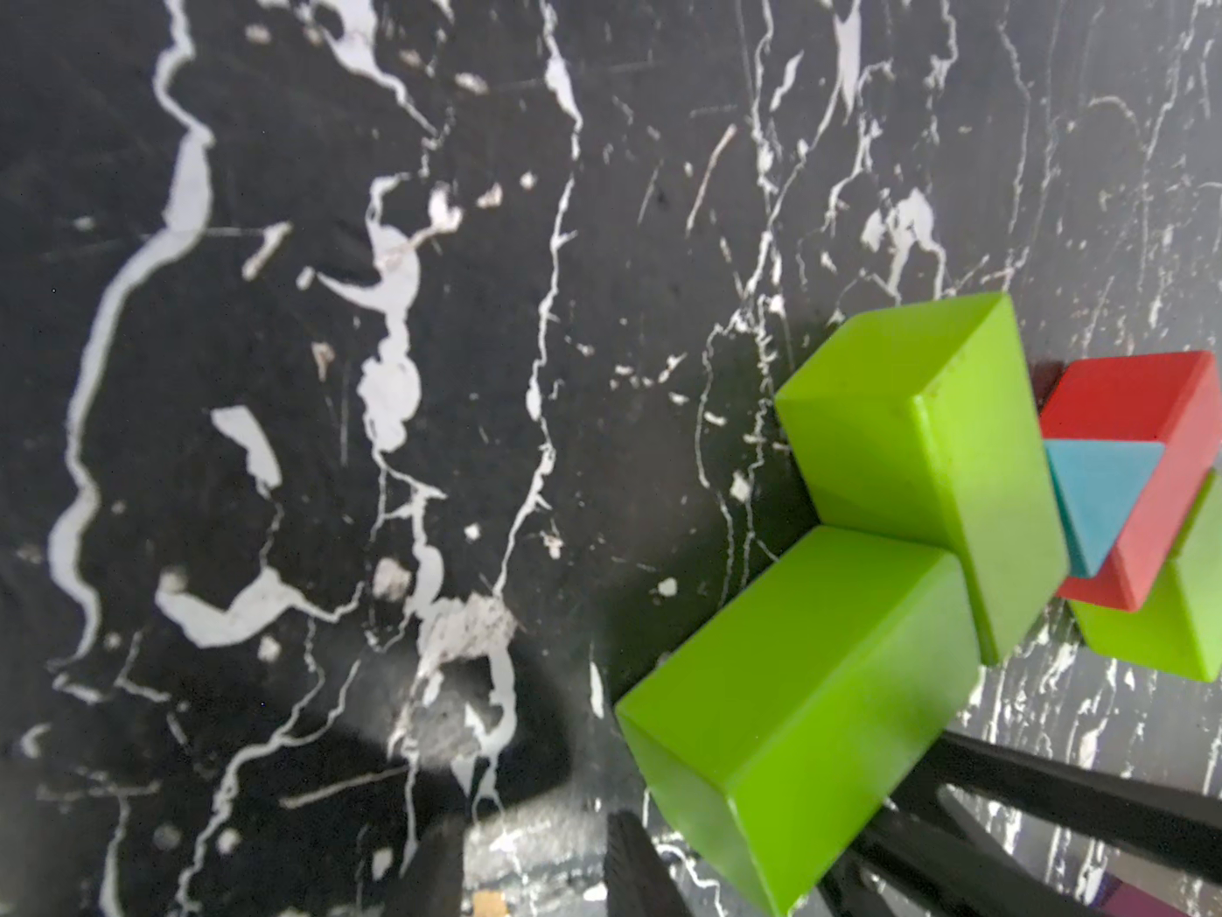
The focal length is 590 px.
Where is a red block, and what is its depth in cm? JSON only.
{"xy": [1118, 399], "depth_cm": 15.0}
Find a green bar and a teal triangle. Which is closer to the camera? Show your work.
Green bar: pixel (1176, 636), depth ≈ 15.9 cm
Teal triangle: pixel (1100, 472), depth ≈ 12.1 cm
Comparison: 12.1 < 15.9
Closer to the camera: teal triangle
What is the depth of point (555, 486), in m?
0.10
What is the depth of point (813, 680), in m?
0.09
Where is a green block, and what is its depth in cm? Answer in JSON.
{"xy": [908, 417], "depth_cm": 9.4}
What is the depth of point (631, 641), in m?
0.11
